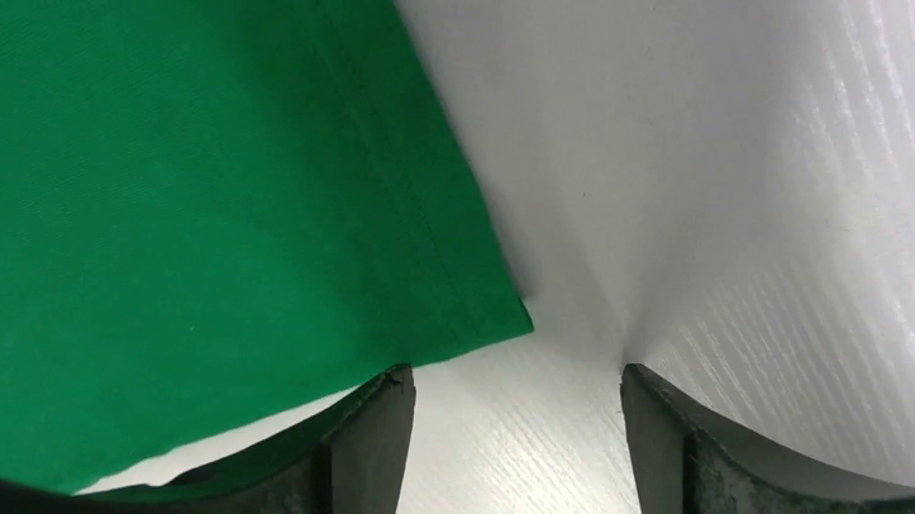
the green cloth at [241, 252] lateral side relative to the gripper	left
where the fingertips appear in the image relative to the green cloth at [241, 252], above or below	below
